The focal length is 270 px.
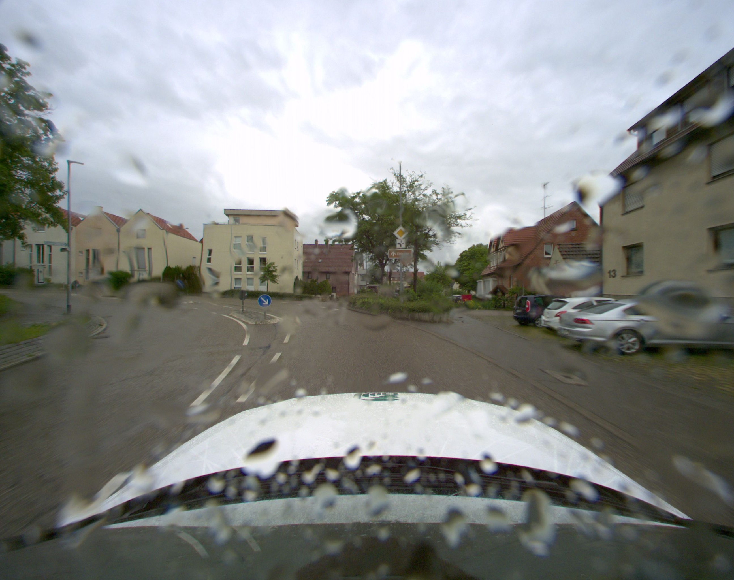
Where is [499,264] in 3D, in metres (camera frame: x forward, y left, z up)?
(33.58, -15.51, 2.91)

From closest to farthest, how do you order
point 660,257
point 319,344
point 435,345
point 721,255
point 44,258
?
point 435,345 → point 319,344 → point 721,255 → point 660,257 → point 44,258

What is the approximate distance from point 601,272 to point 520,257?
45.4 feet

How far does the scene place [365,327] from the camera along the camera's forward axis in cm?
1057

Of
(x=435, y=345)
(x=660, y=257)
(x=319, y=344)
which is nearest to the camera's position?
(x=435, y=345)

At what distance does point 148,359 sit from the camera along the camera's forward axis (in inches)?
245

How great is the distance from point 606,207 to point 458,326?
32.9ft

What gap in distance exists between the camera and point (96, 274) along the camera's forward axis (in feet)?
118

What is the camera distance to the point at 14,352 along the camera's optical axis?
6.31m

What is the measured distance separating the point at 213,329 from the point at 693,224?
58.5 feet

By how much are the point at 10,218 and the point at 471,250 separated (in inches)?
2176

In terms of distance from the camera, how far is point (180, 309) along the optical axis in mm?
18660

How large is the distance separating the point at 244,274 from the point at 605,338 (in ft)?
125

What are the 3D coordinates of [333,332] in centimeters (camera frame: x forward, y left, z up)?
(963, 135, -153)

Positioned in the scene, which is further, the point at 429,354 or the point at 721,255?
the point at 721,255

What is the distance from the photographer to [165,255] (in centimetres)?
3695

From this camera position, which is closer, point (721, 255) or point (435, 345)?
point (435, 345)

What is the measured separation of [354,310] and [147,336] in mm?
10748

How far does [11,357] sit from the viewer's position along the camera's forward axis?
6.11m

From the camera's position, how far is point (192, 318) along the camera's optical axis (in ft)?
47.9

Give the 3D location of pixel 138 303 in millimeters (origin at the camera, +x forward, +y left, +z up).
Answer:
(22284, 18999, -1202)

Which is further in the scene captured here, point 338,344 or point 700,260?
point 700,260

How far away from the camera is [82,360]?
247 inches
